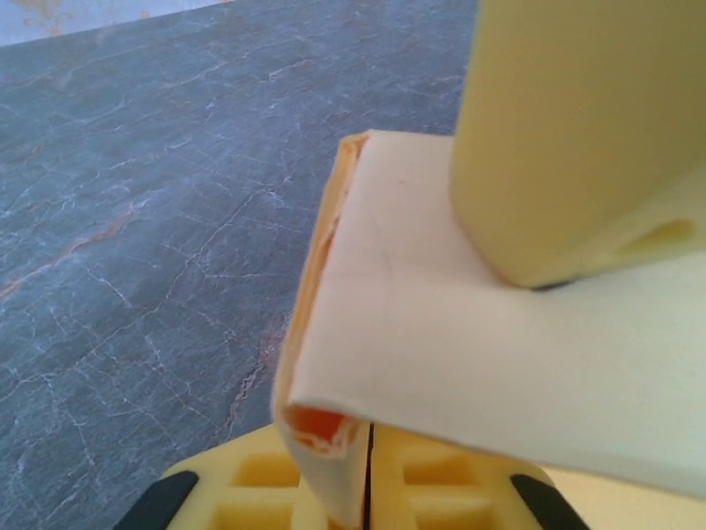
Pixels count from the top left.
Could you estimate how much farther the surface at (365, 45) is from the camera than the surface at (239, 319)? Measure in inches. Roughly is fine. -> Taking the surface at (239, 319) as the reference, the surface at (365, 45) is farther away by 6 inches.
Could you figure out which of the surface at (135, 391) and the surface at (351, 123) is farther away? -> Of the surface at (135, 391) and the surface at (351, 123), the more distant from the viewpoint is the surface at (351, 123).
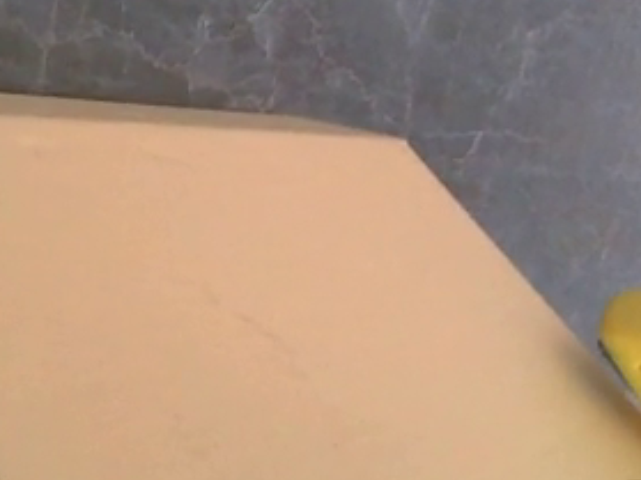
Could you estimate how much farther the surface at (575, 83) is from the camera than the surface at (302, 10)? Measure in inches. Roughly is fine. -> Taking the surface at (302, 10) as the reference, the surface at (575, 83) is farther away by 6 inches.
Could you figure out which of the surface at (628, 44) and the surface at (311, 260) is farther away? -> Of the surface at (628, 44) and the surface at (311, 260), the more distant from the viewpoint is the surface at (628, 44).
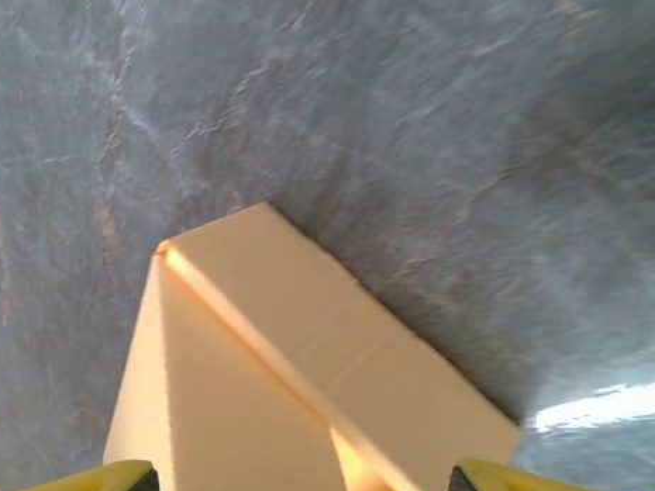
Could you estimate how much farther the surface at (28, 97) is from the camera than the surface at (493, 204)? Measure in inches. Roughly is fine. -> Taking the surface at (493, 204) as the reference, the surface at (28, 97) is farther away by 4 inches.
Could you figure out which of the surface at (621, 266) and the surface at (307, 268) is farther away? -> Of the surface at (621, 266) and the surface at (307, 268), the more distant from the viewpoint is the surface at (307, 268).
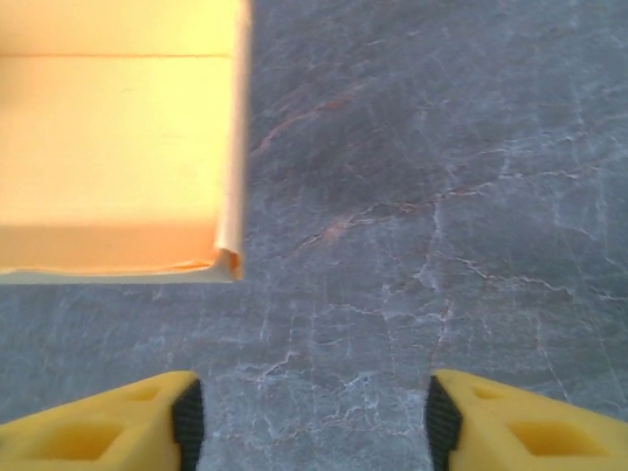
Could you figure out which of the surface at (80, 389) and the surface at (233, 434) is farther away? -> Of the surface at (80, 389) and the surface at (233, 434), the more distant from the viewpoint is the surface at (80, 389).
